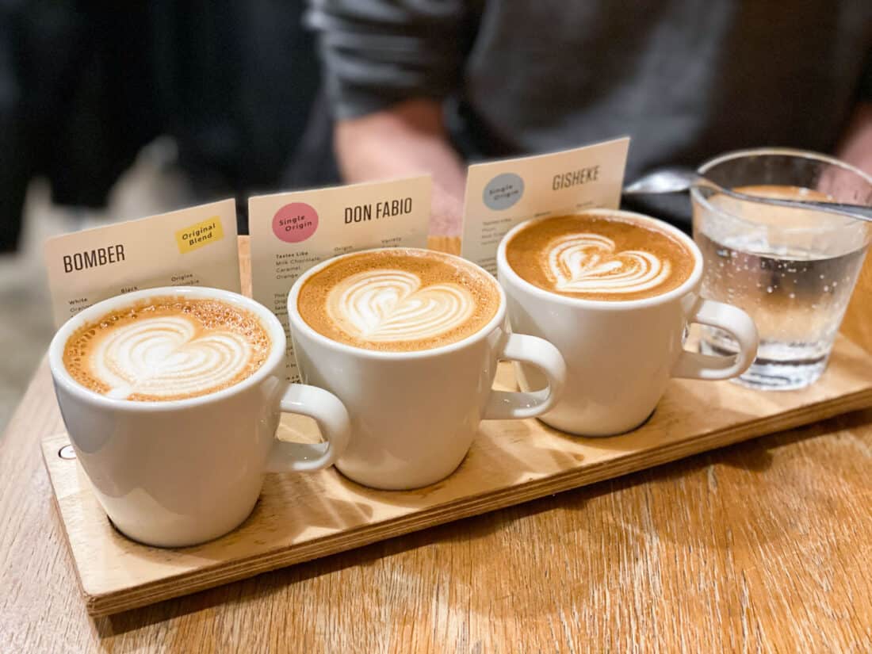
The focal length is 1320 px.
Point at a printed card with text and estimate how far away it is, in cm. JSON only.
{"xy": [329, 233], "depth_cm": 55.7}
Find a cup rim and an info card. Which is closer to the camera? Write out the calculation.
Cup rim: at (164, 404), depth ≈ 46.2 cm
Info card: at (145, 258), depth ≈ 52.2 cm
Compare the depths: 46.2 < 52.2
Closer to the camera: cup rim
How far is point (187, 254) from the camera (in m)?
0.53
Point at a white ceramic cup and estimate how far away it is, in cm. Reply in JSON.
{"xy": [190, 438], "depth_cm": 47.1}
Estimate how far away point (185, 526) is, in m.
0.50
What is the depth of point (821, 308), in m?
0.60
